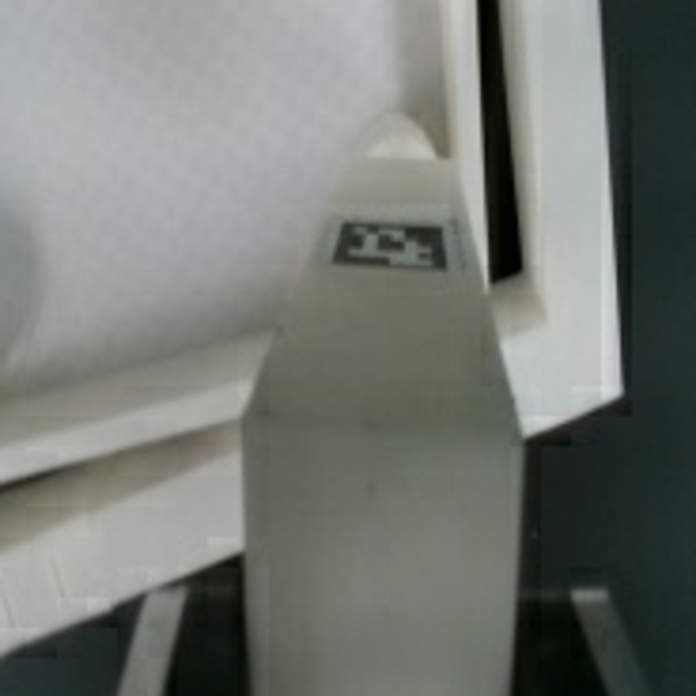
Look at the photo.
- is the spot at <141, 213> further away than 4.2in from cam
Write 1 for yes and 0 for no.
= 1
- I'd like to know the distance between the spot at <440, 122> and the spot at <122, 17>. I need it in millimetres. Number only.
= 106
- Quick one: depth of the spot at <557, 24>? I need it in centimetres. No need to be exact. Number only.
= 17
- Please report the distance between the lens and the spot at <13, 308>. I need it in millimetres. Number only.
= 211
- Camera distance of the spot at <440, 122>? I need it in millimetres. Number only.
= 198
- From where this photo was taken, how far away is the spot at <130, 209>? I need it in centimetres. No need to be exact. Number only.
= 20
